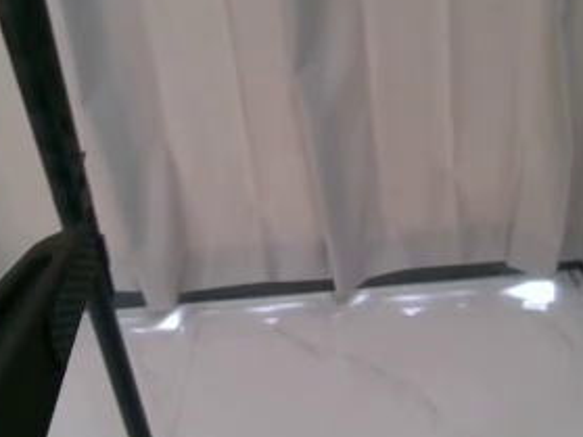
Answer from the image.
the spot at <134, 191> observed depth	1364 millimeters
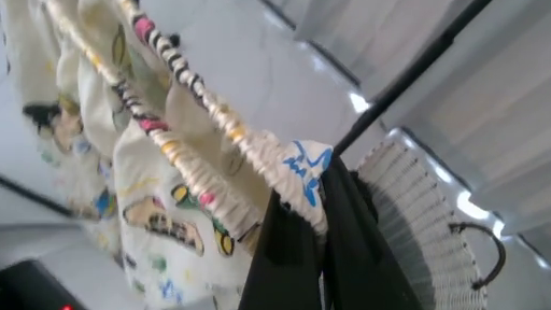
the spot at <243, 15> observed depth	1537 millimeters
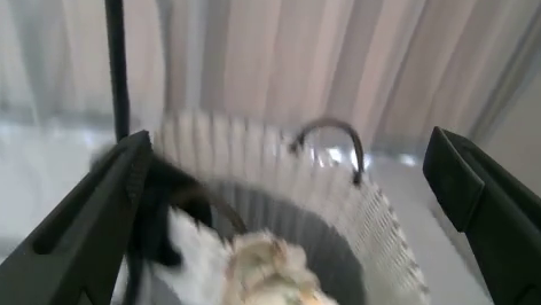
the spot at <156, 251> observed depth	466 millimeters
